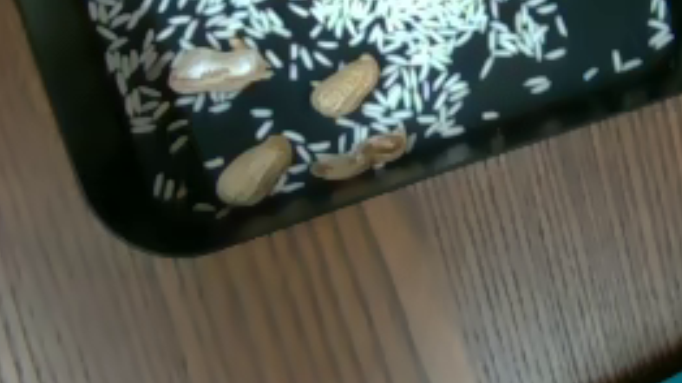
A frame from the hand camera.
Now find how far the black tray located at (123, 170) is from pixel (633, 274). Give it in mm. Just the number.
156

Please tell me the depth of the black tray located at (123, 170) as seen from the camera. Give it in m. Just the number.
0.242

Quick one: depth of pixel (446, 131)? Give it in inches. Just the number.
10.0

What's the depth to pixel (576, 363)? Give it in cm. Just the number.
25.5

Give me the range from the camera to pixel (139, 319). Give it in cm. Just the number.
25.1

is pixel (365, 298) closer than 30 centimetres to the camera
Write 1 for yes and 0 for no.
1

